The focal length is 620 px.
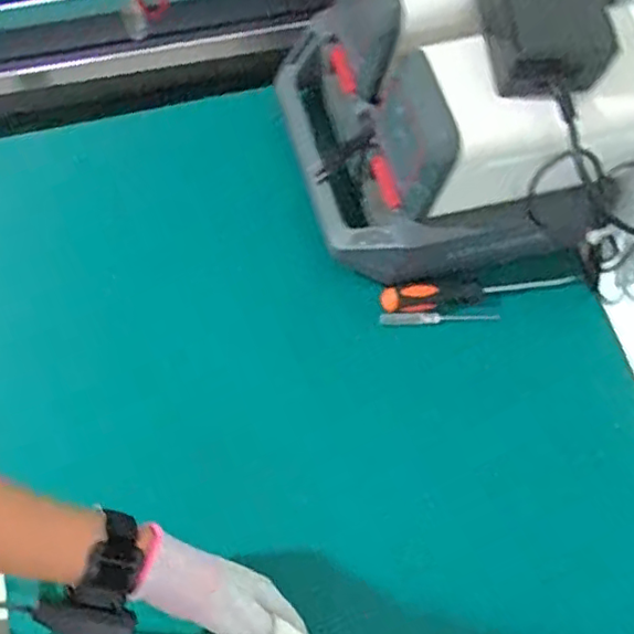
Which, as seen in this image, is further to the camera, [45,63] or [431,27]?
[45,63]

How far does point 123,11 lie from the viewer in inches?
27.10

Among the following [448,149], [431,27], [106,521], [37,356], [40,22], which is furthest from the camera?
[37,356]

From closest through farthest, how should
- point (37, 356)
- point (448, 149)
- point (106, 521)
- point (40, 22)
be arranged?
point (106, 521) → point (448, 149) → point (40, 22) → point (37, 356)

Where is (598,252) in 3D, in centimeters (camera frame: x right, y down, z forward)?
(22.9, -4.5, 63.0)

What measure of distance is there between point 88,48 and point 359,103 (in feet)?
1.043

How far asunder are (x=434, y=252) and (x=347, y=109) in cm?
16.0

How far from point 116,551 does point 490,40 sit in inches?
18.50

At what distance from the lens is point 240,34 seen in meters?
0.786

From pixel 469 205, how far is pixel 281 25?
354 millimetres

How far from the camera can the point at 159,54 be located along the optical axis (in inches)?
30.17

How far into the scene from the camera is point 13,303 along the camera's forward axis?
0.719m

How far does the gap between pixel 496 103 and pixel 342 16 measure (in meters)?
0.210

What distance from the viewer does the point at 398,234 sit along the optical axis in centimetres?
61.2

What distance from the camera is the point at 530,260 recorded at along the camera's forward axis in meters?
0.655

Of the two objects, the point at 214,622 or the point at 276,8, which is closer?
the point at 214,622

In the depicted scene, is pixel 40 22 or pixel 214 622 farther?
pixel 40 22

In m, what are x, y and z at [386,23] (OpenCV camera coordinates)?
(0.046, -0.239, 0.611)

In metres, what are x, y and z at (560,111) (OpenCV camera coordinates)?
(0.167, -0.142, 0.552)

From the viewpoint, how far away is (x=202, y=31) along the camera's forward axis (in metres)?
0.755

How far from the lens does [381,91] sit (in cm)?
62.9

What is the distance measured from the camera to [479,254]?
25.21 inches

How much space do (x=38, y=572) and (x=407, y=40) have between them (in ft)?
1.708
